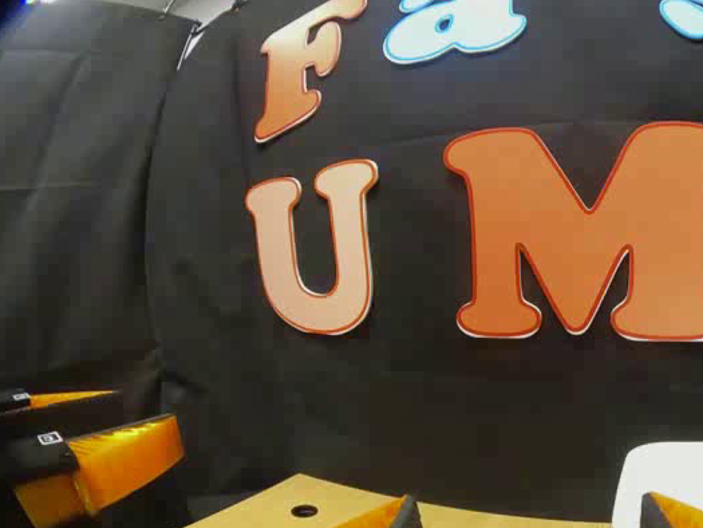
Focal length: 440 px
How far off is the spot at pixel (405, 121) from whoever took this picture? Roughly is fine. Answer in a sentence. The spot at pixel (405, 121) has a depth from the camera of 580 mm.
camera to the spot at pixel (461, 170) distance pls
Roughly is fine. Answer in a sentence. The spot at pixel (461, 170) lies at roughly 531 mm from the camera.
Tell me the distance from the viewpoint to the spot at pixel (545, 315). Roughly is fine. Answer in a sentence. The distance between the lens and the spot at pixel (545, 315) is 496 mm.
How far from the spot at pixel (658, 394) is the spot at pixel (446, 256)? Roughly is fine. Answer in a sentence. In the real scene, the spot at pixel (446, 256) and the spot at pixel (658, 394) are separated by 351 mm, point to point.
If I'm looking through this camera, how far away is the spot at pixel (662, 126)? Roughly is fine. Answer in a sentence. The spot at pixel (662, 126) lies at roughly 379 mm from the camera.
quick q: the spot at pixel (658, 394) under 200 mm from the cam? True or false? False
